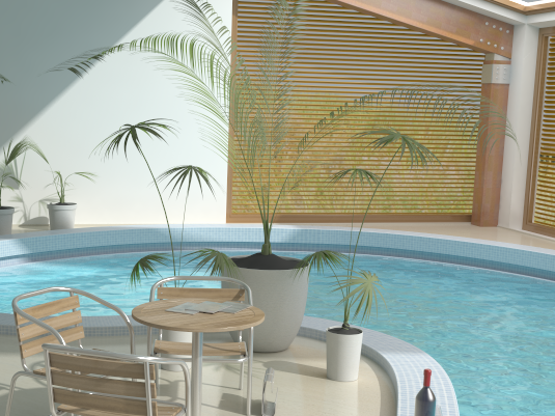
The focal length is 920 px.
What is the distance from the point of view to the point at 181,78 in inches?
521

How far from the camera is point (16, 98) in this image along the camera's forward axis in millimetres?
12601

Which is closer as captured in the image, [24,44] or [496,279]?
[496,279]

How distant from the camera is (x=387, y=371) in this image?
20.9ft

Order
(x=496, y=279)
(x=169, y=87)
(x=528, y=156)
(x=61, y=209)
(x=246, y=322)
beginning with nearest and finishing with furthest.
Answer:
(x=246, y=322)
(x=496, y=279)
(x=61, y=209)
(x=169, y=87)
(x=528, y=156)

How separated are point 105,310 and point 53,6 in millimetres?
5419

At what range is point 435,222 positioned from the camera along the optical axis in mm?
14875

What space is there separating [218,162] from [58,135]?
2.34m

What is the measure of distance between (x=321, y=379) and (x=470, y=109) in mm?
9811

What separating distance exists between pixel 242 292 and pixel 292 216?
8.51 m

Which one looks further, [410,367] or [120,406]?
[410,367]

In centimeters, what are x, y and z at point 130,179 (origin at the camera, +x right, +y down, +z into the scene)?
(-212, -40, 1320)

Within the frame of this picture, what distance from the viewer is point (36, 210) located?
12853mm

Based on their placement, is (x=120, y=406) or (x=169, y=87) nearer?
(x=120, y=406)

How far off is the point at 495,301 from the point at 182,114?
5.42 m

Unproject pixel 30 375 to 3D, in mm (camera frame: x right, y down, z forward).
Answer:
(-1320, 892, 4805)

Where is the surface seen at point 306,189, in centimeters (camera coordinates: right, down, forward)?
(66, -42, 2136)

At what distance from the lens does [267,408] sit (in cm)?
547

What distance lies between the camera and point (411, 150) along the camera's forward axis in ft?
18.8

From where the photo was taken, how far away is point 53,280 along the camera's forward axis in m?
10.4

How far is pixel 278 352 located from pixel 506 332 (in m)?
2.95

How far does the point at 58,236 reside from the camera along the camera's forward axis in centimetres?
1164

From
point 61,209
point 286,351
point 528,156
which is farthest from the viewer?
point 528,156
